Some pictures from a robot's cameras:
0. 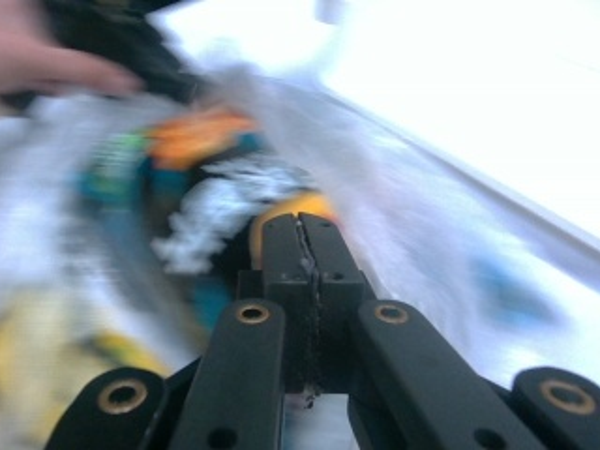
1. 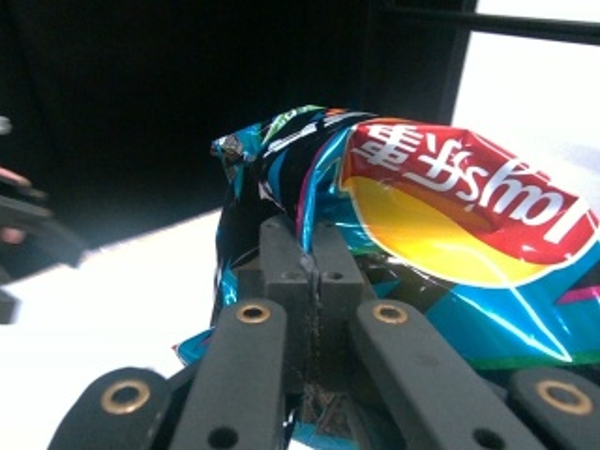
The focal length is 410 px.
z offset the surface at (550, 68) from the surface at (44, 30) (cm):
46.6
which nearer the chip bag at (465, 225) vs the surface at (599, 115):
chip bag at (465, 225)
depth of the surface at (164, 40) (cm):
113.8
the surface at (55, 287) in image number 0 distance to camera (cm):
22.6
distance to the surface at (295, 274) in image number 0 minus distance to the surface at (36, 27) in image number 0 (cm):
-16.4
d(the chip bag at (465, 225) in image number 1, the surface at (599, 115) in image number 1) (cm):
161.0
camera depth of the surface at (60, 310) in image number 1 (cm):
42.7
